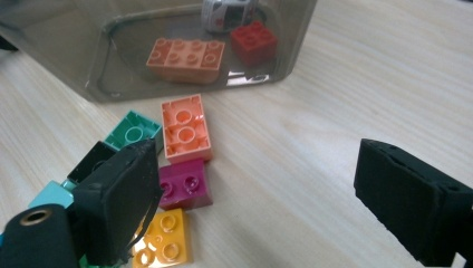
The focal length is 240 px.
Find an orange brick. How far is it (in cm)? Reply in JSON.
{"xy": [185, 127], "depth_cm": 17.8}
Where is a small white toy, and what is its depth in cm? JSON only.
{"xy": [228, 15], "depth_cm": 21.7}
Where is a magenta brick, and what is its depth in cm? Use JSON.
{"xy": [185, 184], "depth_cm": 14.7}
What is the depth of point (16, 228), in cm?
5.2
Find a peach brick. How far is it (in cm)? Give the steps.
Position in the image: (185, 58)
Edge pixels: (149, 58), (221, 62)
Size in pixels = sqrt((221 - 149)**2 + (62 - 58)**2) = 72 px
Real size ~ 6.1 cm
Depth = focal length * real size / size in pixels = 240 * 6.1 / 72 = 20.3 cm
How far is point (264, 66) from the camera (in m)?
0.204
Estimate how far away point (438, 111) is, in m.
0.199
